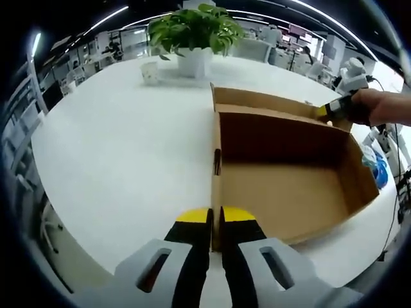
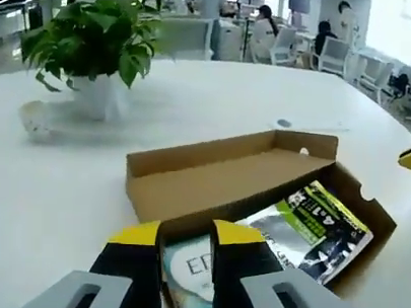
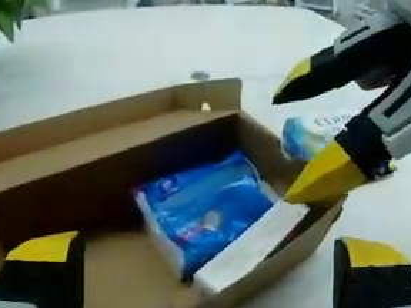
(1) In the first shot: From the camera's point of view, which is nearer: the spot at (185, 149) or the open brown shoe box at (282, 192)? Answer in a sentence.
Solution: Of the spot at (185, 149) and the open brown shoe box at (282, 192), nearest the camera position is the open brown shoe box at (282, 192).
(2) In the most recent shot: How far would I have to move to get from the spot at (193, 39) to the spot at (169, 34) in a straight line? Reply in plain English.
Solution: Straight-line distance, the spot at (193, 39) to the spot at (169, 34): 7.2 cm.
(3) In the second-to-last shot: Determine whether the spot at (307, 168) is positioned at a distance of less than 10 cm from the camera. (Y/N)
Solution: N
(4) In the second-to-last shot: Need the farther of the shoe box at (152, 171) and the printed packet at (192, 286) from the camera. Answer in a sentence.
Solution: Of the shoe box at (152, 171) and the printed packet at (192, 286), the camera is farther from the shoe box.
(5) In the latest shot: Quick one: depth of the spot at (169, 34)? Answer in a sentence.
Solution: The spot at (169, 34) is at a depth of 76.5 cm.
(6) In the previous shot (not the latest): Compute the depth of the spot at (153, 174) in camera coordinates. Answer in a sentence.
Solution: The z-distance from the camera to the spot at (153, 174) is 34.3 cm.
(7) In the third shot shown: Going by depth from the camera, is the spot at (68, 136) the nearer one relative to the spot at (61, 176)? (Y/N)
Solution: N
